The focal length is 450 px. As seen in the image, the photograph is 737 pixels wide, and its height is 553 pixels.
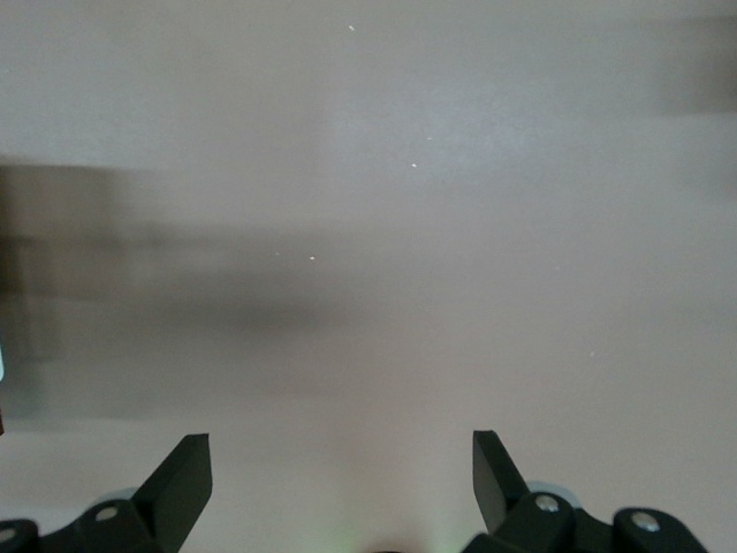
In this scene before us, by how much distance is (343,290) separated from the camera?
0.58m

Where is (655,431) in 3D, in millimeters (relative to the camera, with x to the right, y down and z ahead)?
(389, 210, 604)

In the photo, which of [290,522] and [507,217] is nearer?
[507,217]

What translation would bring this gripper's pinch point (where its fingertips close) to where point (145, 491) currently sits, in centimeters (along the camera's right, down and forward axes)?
(-4.8, -0.4, -4.8)

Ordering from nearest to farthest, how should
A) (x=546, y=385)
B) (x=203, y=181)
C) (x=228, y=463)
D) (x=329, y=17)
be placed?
(x=329, y=17), (x=203, y=181), (x=546, y=385), (x=228, y=463)

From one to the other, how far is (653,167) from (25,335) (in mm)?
848

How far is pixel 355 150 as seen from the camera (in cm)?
54.1

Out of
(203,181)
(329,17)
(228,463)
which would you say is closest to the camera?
(329,17)

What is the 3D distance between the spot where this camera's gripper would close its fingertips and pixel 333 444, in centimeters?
49.6

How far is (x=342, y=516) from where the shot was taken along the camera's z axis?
65.1 centimetres

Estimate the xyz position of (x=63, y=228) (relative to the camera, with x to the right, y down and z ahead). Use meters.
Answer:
(-0.401, -0.065, 0.575)

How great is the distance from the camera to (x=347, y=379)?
23.79 inches

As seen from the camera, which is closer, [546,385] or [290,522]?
[546,385]

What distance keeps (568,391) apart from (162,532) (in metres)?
0.58

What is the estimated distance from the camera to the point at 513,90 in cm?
51.9

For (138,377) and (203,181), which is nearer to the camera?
(203,181)

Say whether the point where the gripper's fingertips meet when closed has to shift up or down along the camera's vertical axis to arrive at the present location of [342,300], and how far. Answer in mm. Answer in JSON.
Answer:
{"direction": "up", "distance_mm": 31}

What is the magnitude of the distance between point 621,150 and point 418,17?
11.24 inches

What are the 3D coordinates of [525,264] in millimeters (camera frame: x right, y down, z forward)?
(195, -18, 562)

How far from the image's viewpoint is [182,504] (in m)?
0.13

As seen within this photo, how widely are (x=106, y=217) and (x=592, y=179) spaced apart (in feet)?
2.01

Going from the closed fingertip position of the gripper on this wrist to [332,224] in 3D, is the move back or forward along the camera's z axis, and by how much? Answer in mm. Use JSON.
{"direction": "forward", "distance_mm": 397}

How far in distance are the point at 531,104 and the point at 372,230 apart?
24.0 cm

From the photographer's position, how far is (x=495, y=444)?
138 millimetres

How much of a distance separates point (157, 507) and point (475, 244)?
493 millimetres

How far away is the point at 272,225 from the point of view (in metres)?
0.56

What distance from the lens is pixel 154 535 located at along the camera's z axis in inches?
4.48
